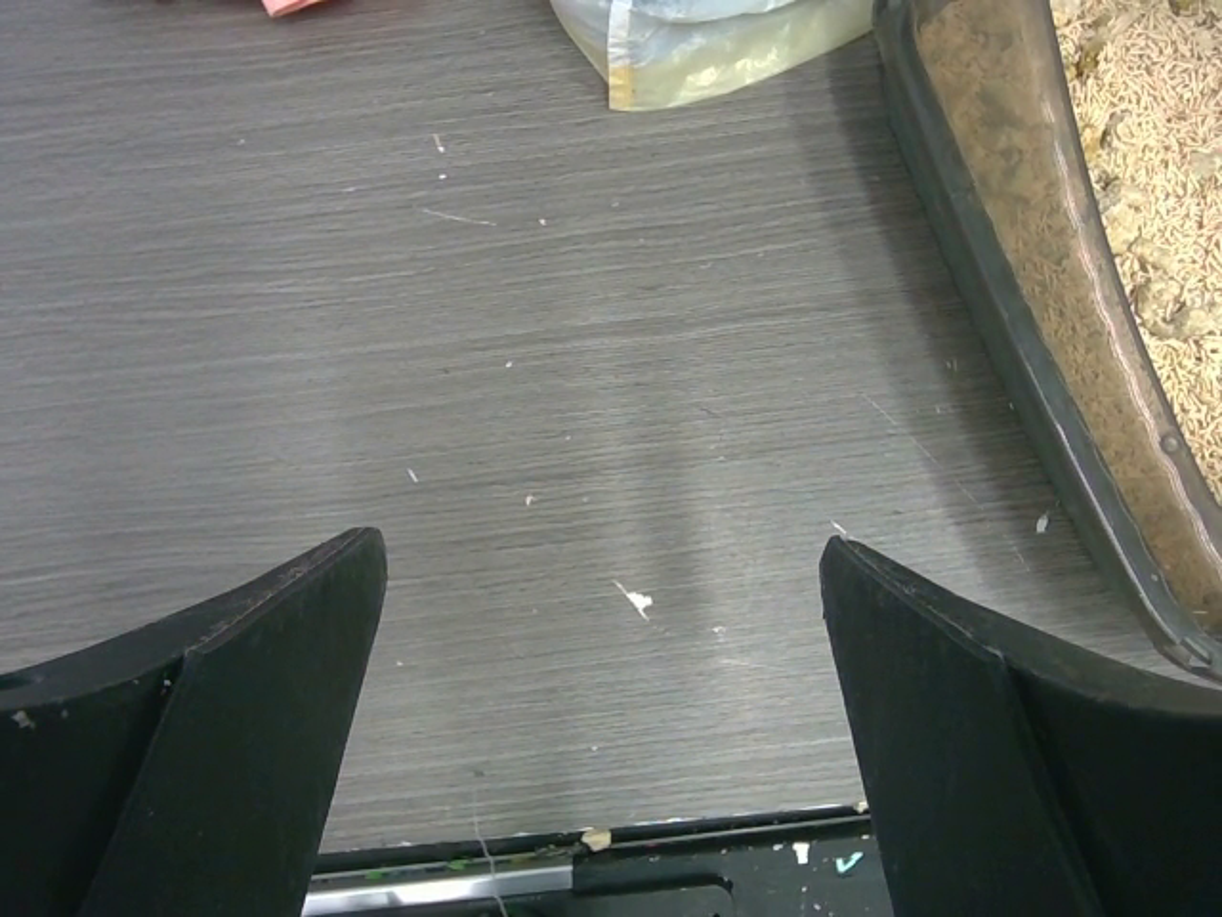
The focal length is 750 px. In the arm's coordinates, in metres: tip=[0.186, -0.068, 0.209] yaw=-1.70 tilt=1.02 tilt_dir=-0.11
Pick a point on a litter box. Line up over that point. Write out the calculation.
Litter box: at (978, 94)
Going straight down, the gripper lands at: (613, 555)
Offset right in the picture ≈ 0.139 m
Offset up in the picture ≈ 0.175 m
Picture right, in the arm's axes = (cos(yaw), sin(yaw)) = (cos(-1.70), sin(-1.70)) = (-0.129, -0.992)
Picture up, in the arm's axes = (-sin(yaw), cos(yaw)) = (0.992, -0.129)
Move = offset right × picture right + offset up × picture up = 0.139 × (-0.129, -0.992) + 0.175 × (0.992, -0.129) = (0.156, -0.160) m
New position = tip + move = (0.186, -0.068) + (0.156, -0.160) = (0.342, -0.228) m
Length of the move = √(0.156² + (-0.160)²) = 0.223 m
Lined up already (within 0.02 m)? 0.223 ≥ 0.02, so no
